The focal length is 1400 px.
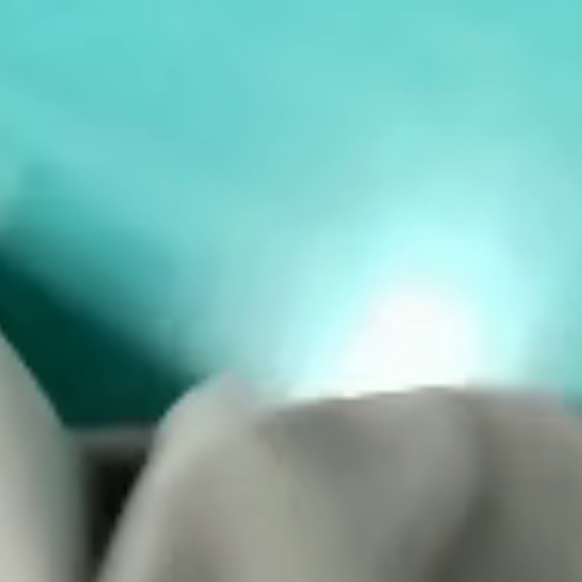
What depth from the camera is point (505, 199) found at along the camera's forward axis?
1.163 ft

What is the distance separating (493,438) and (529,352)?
1.40 inches

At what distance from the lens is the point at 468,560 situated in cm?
30.8

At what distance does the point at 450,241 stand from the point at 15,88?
0.136 metres

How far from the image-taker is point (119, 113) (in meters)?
0.395

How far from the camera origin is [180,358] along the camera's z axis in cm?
37.2

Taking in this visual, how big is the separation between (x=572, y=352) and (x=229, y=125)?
110 mm

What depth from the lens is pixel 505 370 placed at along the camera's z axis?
34.6 cm

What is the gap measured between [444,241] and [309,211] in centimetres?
3.7

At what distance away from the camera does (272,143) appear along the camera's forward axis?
0.378 metres

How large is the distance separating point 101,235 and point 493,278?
109 millimetres

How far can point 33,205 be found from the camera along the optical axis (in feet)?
1.305

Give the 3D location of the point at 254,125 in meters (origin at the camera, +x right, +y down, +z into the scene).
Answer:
(-0.010, -0.043, 0.381)

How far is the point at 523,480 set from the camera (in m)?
0.316

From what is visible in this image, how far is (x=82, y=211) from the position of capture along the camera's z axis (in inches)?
15.45

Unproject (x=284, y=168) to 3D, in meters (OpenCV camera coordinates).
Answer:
(-0.002, -0.032, 0.375)

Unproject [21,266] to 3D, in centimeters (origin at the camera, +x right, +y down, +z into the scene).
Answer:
(-7.5, -0.7, 39.4)

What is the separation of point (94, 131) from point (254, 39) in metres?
0.051
